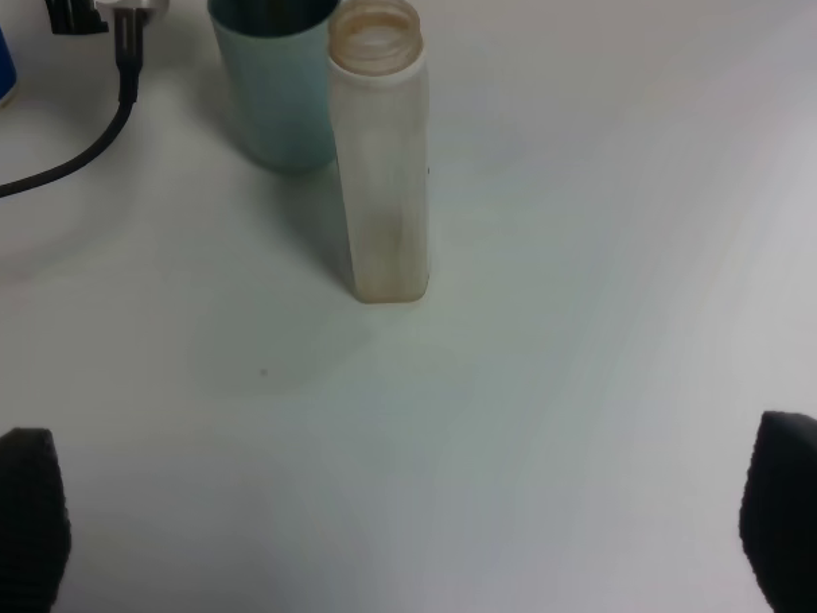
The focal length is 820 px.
Tell me how to nudge the arm so it's aiming right at the teal cup at pixel (x=275, y=62). Answer in a sentence. -> 1.9 in to the left and 0.9 in up should do it.
In gripper-forward terms, how far away is the teal cup at pixel (x=275, y=62) from the tips? Tell me briefly. -> 12.7 in forward.
